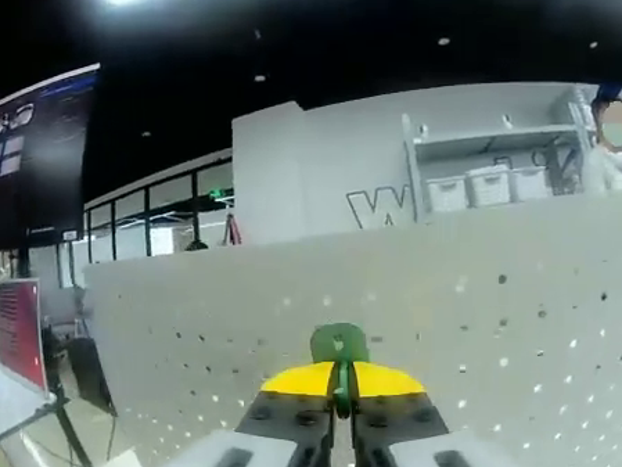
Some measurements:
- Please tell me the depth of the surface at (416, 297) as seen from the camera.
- 0.153 meters
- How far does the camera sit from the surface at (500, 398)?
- 0.132 meters
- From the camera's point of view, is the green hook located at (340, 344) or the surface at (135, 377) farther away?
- the surface at (135, 377)
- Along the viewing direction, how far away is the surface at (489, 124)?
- 2.292 meters
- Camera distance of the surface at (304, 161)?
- 2.832 meters
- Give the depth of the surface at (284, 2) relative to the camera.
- 1.569 meters
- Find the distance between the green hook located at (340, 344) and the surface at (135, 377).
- 0.246 meters
